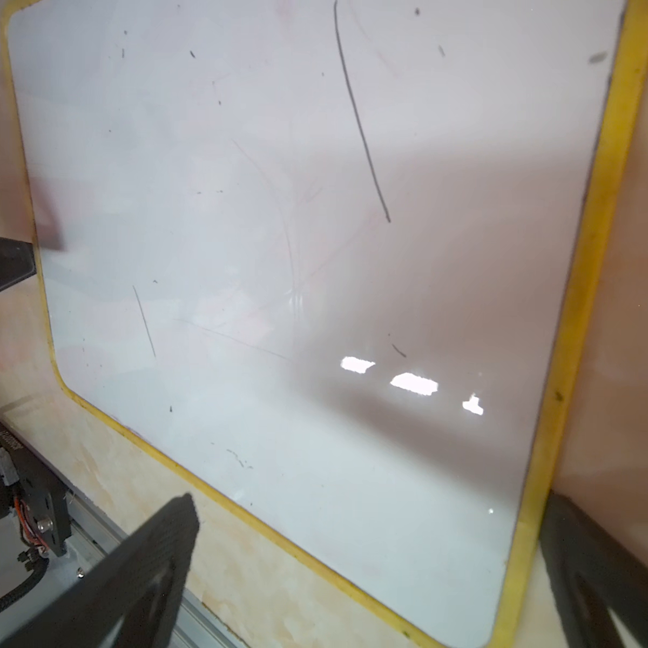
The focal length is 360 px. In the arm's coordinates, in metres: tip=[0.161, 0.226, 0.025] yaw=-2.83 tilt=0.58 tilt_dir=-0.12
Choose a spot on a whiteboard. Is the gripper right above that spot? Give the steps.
Whiteboard: at (305, 244)
Spot straight below the gripper: (401, 474)
Offset right in the image ≈ -0.032 m
Offset up in the image ≈ 0.066 m
Image right, in the arm's axes = (cos(yaw), sin(yaw)) = (cos(-2.83), sin(-2.83)) = (-0.952, -0.307)
Image up, in the arm's axes = (-sin(yaw), cos(yaw)) = (0.307, -0.952)
Move = offset right × image right + offset up × image up = -0.032 × (-0.952, -0.307) + 0.066 × (0.307, -0.952) = (0.051, -0.053) m
Target = tip + move = (0.161, 0.226) + (0.051, -0.053) = (0.212, 0.173) m
Length of the move = √(0.051² + (-0.053)²) = 0.074 m
Lined up (within 0.02 m)? 0.074 ≥ 0.02, so no
